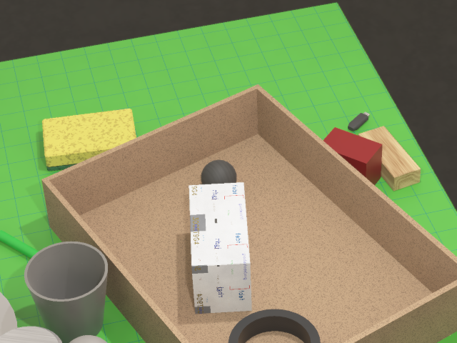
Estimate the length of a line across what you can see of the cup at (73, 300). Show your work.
Physical size: about 10.1 cm
Edge pixels: (58, 243), (82, 335)
Size in pixels = sqrt((82 - 58)^2 + (335 - 243)^2) = 95 px
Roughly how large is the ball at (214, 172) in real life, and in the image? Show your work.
Physical size: about 3.9 cm
Edge pixels: (202, 172), (235, 172)
Size in pixels = 235 - 202 = 33 px
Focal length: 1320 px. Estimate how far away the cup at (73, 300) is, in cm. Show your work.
Depth = focal length * physical size / size in pixels = 1320 * 10.1 / 95 = 140.3 cm
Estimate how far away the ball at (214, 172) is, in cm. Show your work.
Depth = focal length * physical size / size in pixels = 1320 * 3.9 / 33 = 156.0 cm
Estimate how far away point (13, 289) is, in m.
1.476
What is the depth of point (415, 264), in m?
1.452
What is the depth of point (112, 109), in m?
1.712
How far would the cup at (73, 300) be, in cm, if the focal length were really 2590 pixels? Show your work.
Depth = focal length * physical size / size in pixels = 2590 * 10.1 / 95 = 275.4 cm
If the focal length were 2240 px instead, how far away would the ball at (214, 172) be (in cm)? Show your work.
Depth = focal length * physical size / size in pixels = 2240 * 3.9 / 33 = 264.7 cm
